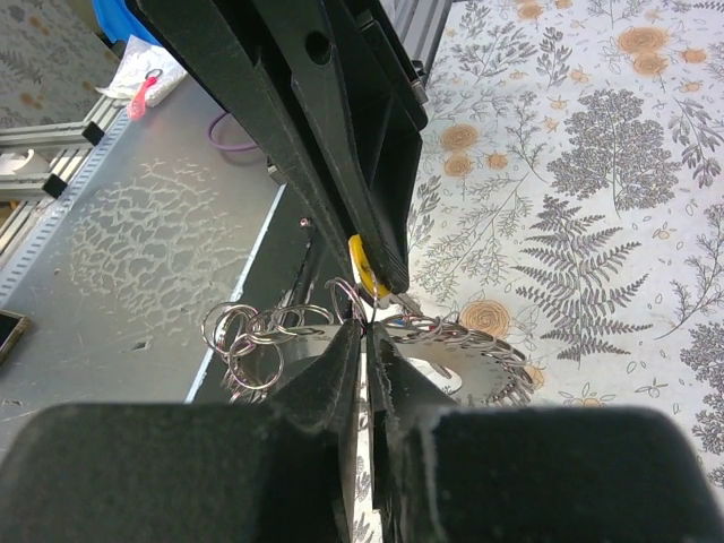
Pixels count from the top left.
In this image, the depth of the spot at (58, 95) is roughly 181.5 cm.
The distance from the spot at (345, 23) to the spot at (551, 153) is 33.4 cm.
As the crow flies, the spot at (154, 184) to the spot at (405, 55) is 50.7 cm.
Relative to the camera, the spot at (154, 184) sits at a depth of 58.8 cm.
Of the spot at (405, 55) and the spot at (701, 200), the camera is closer to the spot at (405, 55).
